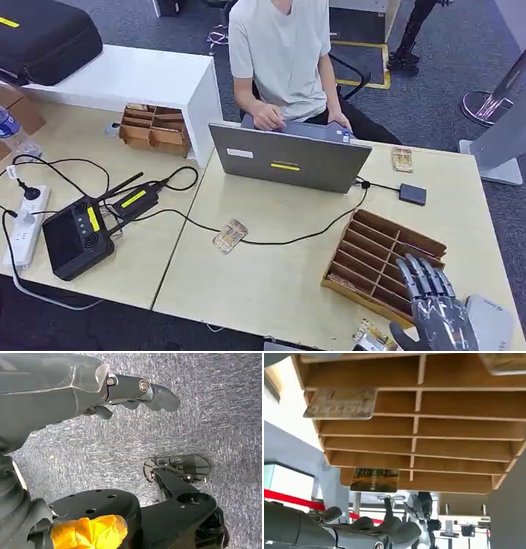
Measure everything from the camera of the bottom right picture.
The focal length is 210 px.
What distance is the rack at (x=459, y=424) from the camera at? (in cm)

20.8 cm

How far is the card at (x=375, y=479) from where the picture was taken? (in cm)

25.0 cm

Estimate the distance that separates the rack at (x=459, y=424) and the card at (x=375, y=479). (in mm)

108 mm

